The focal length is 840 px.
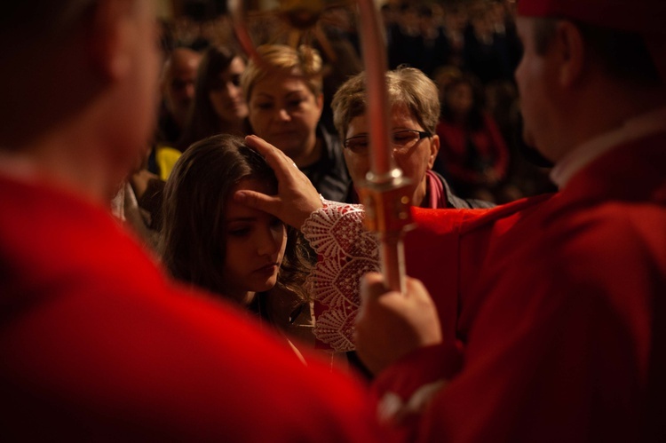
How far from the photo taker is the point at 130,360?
87 centimetres

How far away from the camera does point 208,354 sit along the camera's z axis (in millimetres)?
916

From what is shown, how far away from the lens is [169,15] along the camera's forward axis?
8.95 m

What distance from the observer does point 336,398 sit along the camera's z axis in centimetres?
97

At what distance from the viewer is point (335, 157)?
3.67 metres

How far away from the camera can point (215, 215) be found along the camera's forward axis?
2.27 meters

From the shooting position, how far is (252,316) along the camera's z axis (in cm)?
236

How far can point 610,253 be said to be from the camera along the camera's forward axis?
116cm

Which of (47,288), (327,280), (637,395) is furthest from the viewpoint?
(327,280)

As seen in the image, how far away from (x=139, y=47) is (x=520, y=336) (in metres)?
0.63

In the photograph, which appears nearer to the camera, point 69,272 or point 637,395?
point 69,272

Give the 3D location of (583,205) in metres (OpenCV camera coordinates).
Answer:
(0.37, -0.02, 1.25)

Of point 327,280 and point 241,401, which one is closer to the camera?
point 241,401

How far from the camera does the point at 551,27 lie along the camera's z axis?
1.30 m

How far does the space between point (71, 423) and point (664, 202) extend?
87 cm

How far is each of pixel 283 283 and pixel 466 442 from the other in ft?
4.47

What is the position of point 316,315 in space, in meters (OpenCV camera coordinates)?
(-0.04, 0.24, 2.18)

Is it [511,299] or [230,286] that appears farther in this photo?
[230,286]

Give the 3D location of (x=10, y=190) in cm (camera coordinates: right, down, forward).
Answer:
(-34, -3, 89)

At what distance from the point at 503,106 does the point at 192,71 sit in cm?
329

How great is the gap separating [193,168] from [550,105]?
1277 mm

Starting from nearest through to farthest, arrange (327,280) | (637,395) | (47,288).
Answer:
(47,288), (637,395), (327,280)

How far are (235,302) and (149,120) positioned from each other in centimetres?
132
